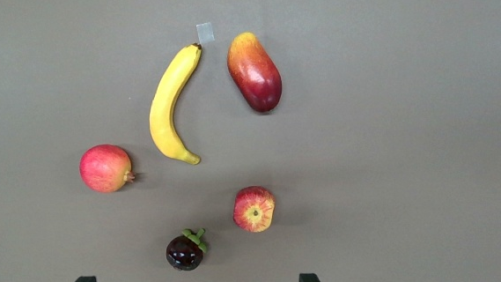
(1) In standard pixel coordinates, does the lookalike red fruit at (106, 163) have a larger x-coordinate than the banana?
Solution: no
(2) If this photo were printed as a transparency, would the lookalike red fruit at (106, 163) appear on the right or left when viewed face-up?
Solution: left
